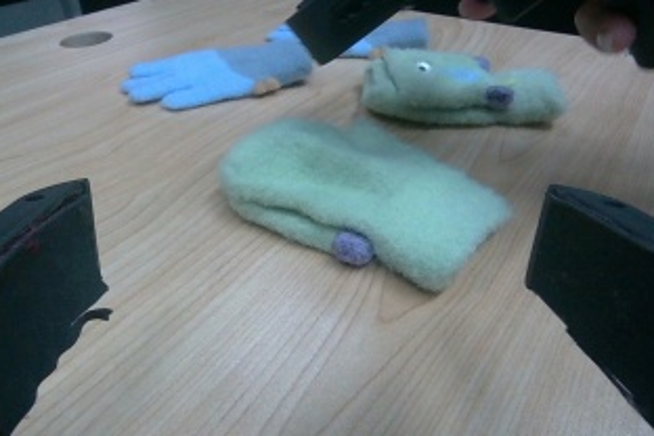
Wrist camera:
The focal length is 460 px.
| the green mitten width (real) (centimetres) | 10.7 |
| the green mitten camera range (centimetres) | 18.7 |
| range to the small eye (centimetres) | 28.5 |
